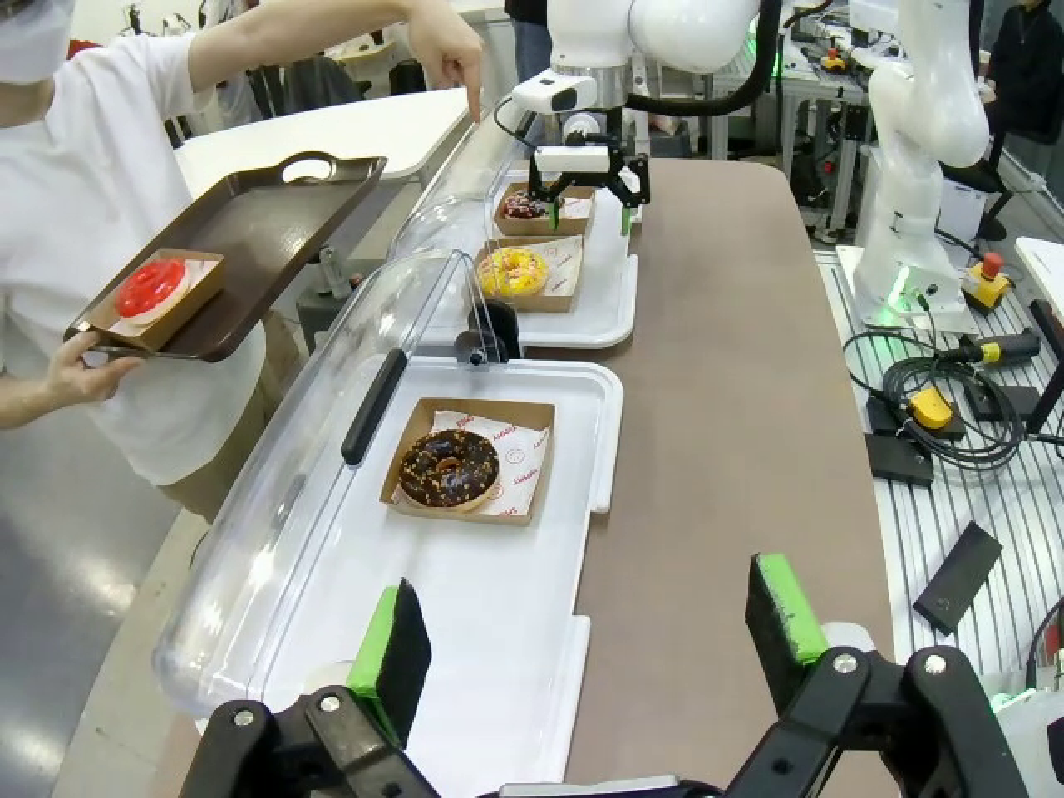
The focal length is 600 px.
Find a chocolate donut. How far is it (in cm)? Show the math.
Pixel: (449, 472)
Opposite edges: (401, 462), (498, 475)
Span in the image = √((498 − 401)² + (475 − 462)²) = 98 px
Actual span ≈ 9.2 cm
Depth = focal length × actual span ÷ span in the image = 600 × 9.2 ÷ 98 = 56.3 cm
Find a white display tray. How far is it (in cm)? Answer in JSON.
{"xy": [496, 586], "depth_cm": 48.0}
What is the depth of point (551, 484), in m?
0.548
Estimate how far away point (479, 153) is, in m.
0.680
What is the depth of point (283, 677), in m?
0.437
